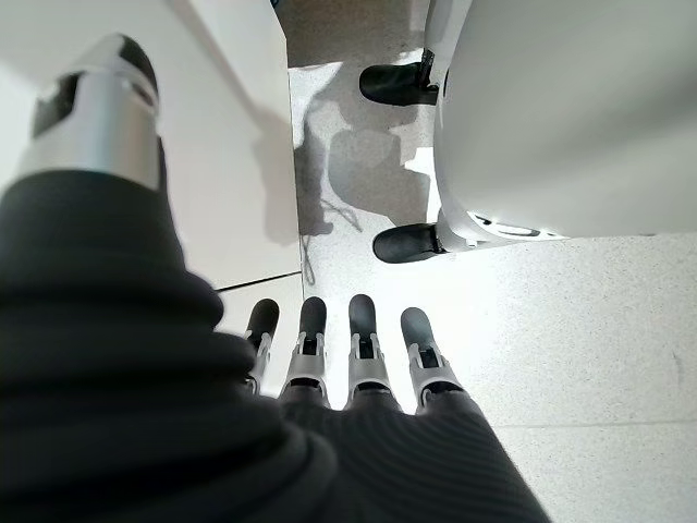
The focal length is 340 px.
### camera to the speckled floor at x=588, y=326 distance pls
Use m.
around 0.607m

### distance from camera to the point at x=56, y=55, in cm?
around 15.1cm

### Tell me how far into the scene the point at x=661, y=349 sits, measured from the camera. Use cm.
around 60.1cm

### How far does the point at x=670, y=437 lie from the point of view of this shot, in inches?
around 23.0in

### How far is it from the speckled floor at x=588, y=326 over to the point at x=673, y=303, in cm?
around 15.2cm

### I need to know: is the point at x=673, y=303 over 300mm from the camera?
yep

